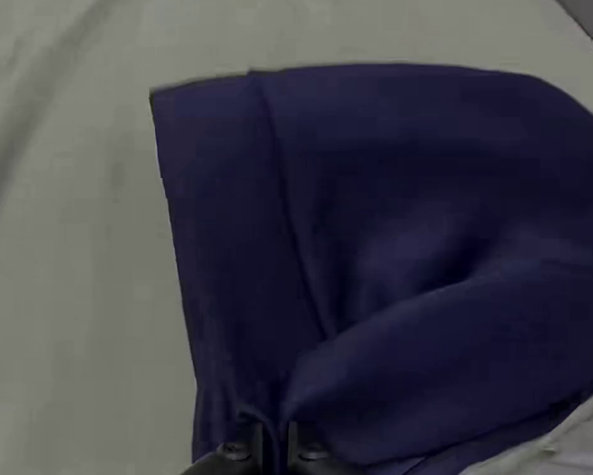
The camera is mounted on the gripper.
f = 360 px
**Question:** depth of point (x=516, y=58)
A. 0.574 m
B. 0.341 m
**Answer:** B. 0.341 m

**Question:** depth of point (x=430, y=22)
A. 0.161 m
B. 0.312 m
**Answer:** B. 0.312 m

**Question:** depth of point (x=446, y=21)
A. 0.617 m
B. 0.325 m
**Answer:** B. 0.325 m

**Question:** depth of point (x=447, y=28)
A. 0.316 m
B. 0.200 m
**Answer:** A. 0.316 m

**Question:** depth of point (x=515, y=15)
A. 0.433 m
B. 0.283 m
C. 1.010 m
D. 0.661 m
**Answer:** A. 0.433 m

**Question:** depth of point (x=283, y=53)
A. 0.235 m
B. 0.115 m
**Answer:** A. 0.235 m

